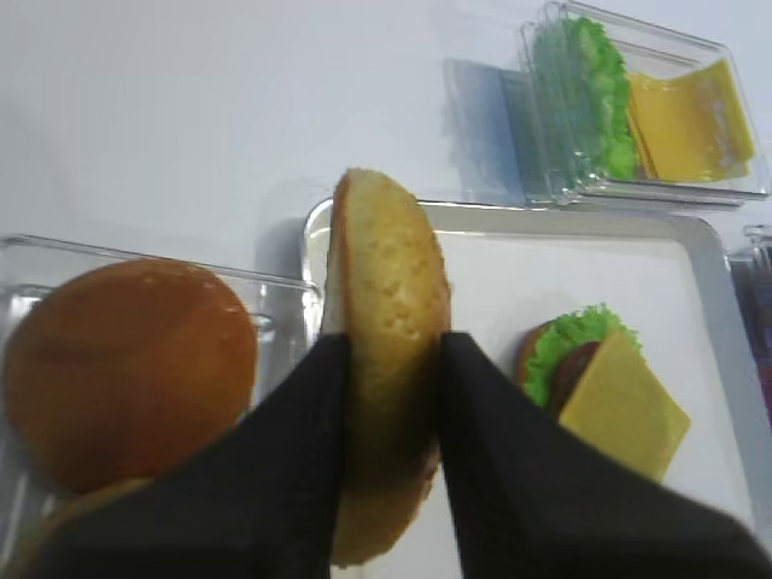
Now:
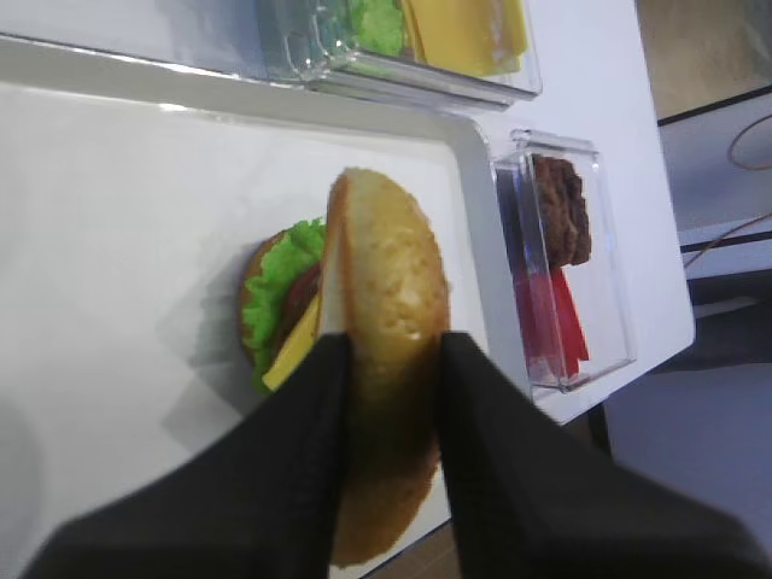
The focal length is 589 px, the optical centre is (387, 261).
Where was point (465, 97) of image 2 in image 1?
[695, 202]
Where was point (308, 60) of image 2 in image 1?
[564, 189]
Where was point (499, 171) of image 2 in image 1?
[734, 263]
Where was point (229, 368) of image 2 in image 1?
hidden
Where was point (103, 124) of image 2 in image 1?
hidden
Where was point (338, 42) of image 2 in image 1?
[591, 175]
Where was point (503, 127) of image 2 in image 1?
[735, 224]
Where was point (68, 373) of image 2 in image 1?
hidden
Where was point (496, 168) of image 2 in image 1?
[730, 260]
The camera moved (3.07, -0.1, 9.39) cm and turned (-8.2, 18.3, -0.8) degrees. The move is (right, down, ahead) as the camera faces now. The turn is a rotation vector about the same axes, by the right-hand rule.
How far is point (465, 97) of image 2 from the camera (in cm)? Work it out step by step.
Same point in image 1: (695, 202)
Lens distortion: small
Without the rotation = (695, 202) rotated by (8.2, -18.3, 0.8) degrees = (489, 128)
Parallax in y = 128 - 97 = 31 px
Pixels from centre = 128 - 261 = -133 px
Depth = (focal length · move down - pixels from centre · move ahead) / parallax = (589 · (-0.1) - (-133) · 9.39) / 31 = (-58.9 - (-1248.87)) / 31 = 1189.97 / 31 = 38.4 cm
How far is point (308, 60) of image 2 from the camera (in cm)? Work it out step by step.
Same point in image 1: (564, 189)
Lens distortion: small
Without the rotation = (564, 189) rotated by (8.2, -18.3, 0.8) degrees = (374, 107)
Parallax in x = 374 - 308 = 66 px
Pixels from centre = 374 - 387 = -13 px
Depth = (focal length · move right - pixels from centre · move ahead) / parallax = (589 · 3.07 - (-13) · 9.39) / 66 = (1808.23 - (-122.07)) / 66 = 1930.3 / 66 = 29.2 cm
